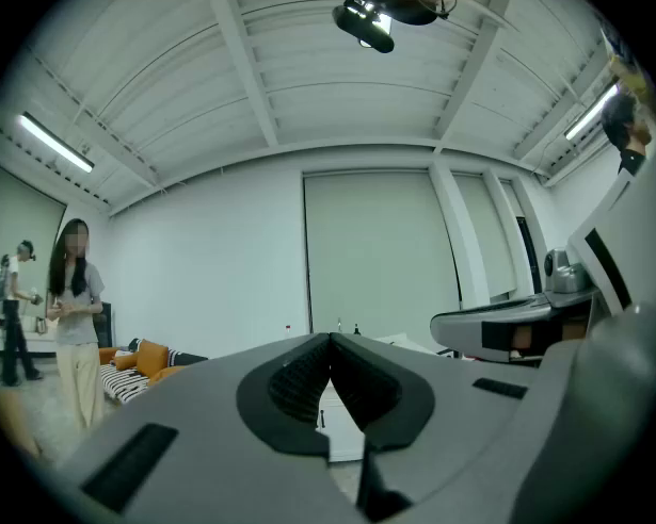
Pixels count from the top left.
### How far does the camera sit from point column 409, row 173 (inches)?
Close to 76.7 in.

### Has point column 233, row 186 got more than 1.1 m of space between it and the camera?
yes

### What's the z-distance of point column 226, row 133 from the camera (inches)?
Around 52.4 in.

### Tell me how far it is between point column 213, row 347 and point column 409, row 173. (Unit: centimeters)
I get 313.7 cm.

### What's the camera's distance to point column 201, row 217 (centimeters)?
Around 169.4 cm.

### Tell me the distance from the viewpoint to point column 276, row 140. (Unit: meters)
1.415 m or so.

